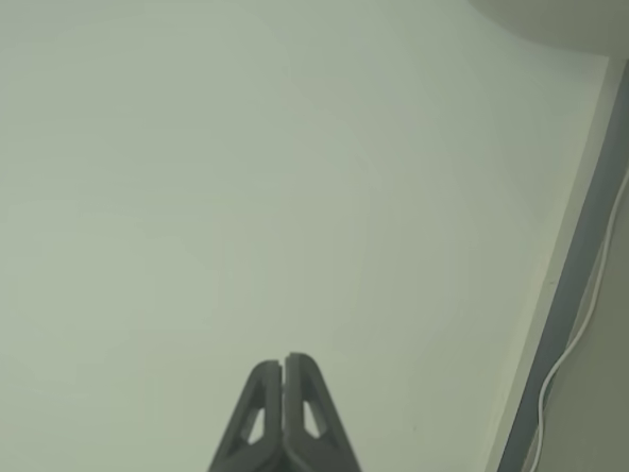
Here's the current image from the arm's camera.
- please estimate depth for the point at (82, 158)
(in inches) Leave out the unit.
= 24
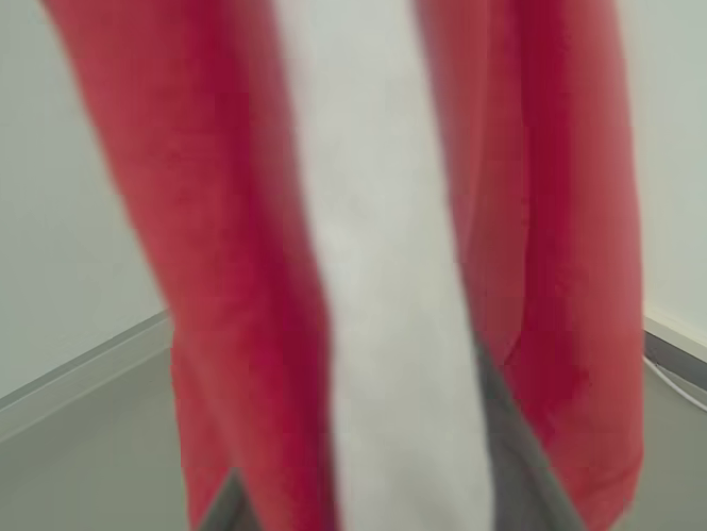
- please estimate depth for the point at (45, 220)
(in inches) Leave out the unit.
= 23
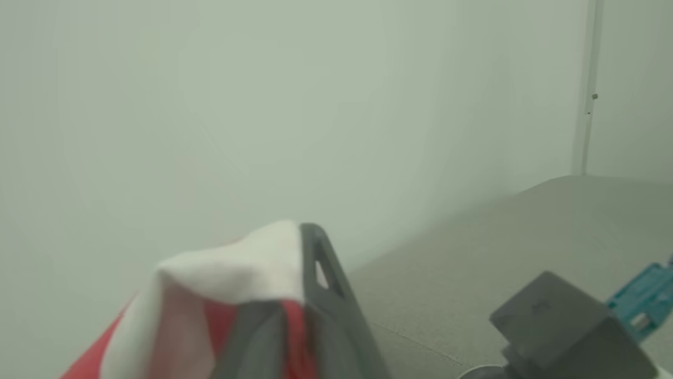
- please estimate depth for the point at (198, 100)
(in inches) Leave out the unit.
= 23
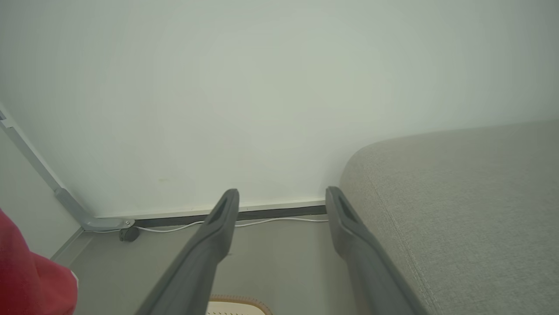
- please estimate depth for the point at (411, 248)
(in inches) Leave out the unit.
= 10
